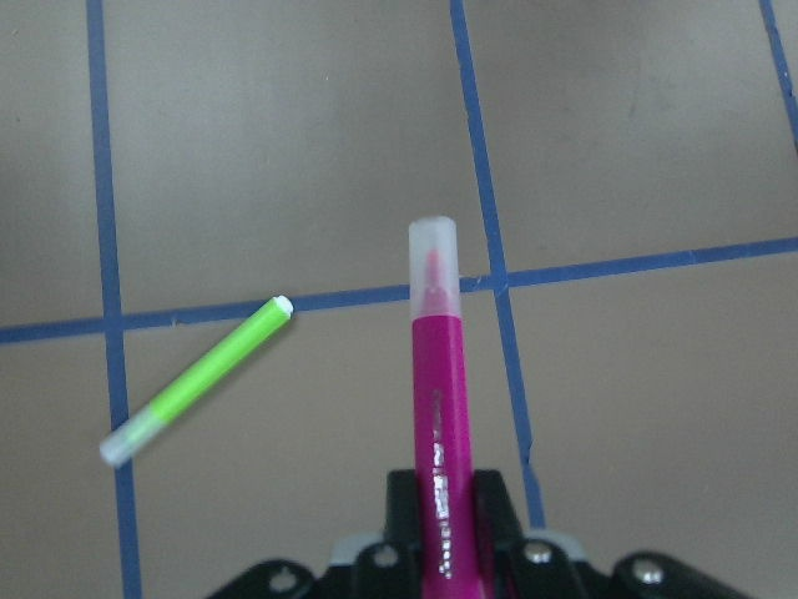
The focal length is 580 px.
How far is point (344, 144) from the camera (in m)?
0.380
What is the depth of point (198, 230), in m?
0.361
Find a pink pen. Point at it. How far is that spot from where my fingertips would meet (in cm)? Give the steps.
Where the fingertips would meet: at (444, 508), depth ~ 16.0 cm
Pink pen: at (444, 473), depth ~ 14.9 cm
Forward = object depth - fingertip depth = 14.9 - 16.0 = -1.1 cm
Right of the fingertips ~ -0.1 cm
Down from the fingertips ~ -1.3 cm
Distance = sqrt(forward**2 + right**2 + down**2) = sqrt((-1.1)**2 + (-0.1)**2 + (-1.3)**2) = 1.7 cm
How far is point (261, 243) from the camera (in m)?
0.364
